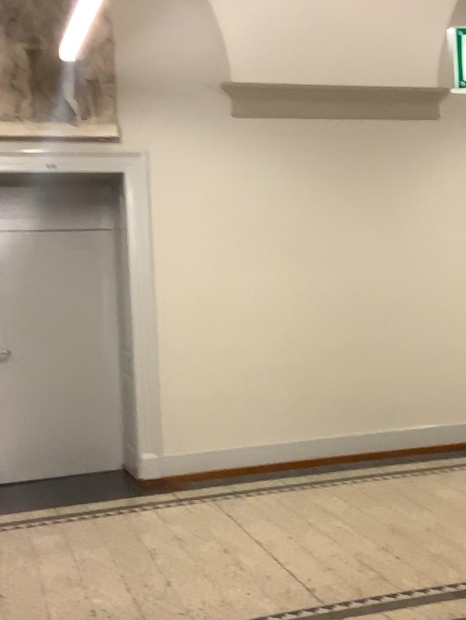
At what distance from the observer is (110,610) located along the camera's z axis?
4167 mm

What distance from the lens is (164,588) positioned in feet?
14.4

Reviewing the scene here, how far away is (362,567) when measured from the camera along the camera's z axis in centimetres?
453

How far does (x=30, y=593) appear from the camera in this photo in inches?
173
